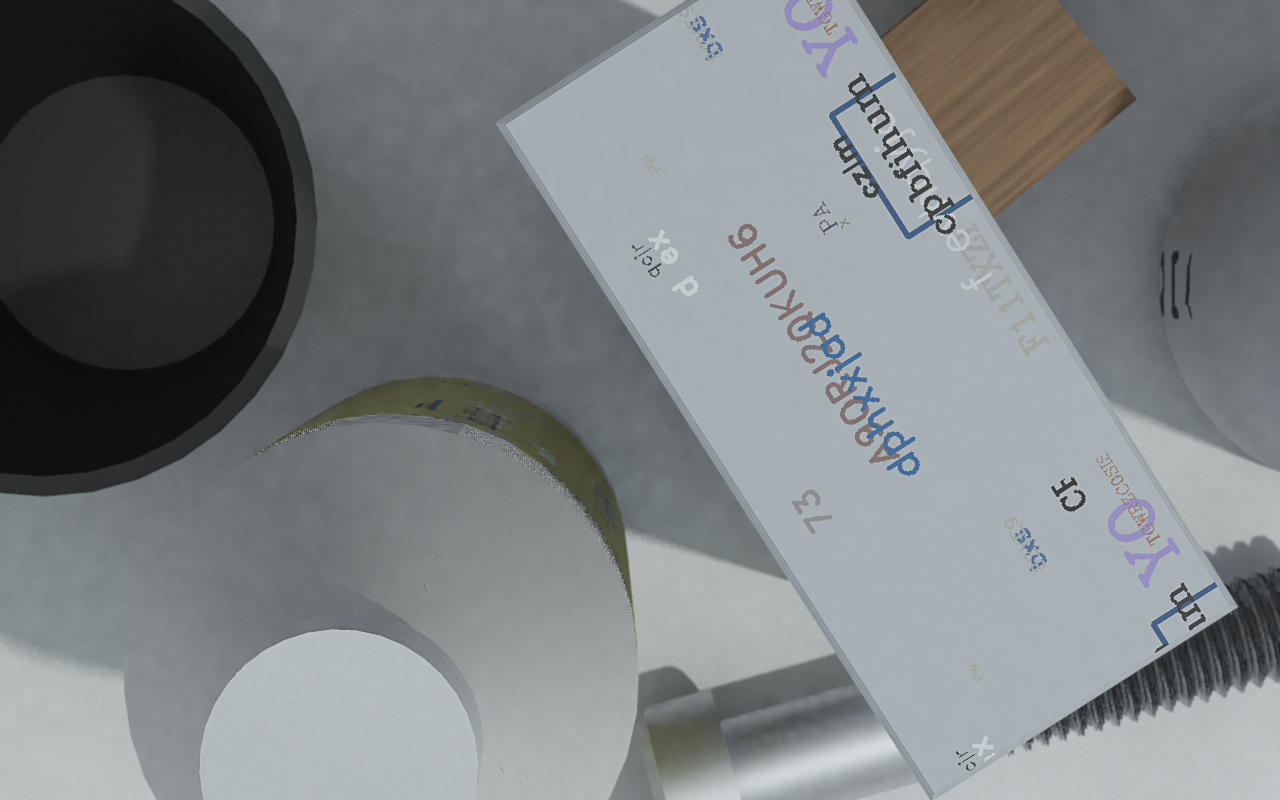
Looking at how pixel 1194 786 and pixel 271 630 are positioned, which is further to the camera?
pixel 1194 786

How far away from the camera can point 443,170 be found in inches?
18.20

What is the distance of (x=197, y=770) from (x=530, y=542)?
0.049 meters

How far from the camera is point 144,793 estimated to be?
0.468 metres

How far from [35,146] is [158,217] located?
0.081ft

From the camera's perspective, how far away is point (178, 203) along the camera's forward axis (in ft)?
1.502

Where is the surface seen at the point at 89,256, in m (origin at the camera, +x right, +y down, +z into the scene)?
(-0.097, -0.025, 0.458)

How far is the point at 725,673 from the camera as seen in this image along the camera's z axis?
1.537 feet

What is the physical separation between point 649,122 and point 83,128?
20.2 cm

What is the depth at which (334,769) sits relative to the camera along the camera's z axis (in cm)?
28.2

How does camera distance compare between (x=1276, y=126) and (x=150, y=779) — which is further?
(x=1276, y=126)

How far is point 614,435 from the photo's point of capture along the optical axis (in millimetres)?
466

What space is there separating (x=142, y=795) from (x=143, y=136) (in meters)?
0.118

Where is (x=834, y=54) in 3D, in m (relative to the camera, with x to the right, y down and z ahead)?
(0.021, -0.037, 0.281)

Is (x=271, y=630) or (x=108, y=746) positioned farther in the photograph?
(x=108, y=746)

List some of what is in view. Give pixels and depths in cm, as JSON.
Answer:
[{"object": "box", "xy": [869, 371], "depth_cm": 28.3}]

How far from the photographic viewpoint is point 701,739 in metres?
0.441

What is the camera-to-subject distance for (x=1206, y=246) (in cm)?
42.8
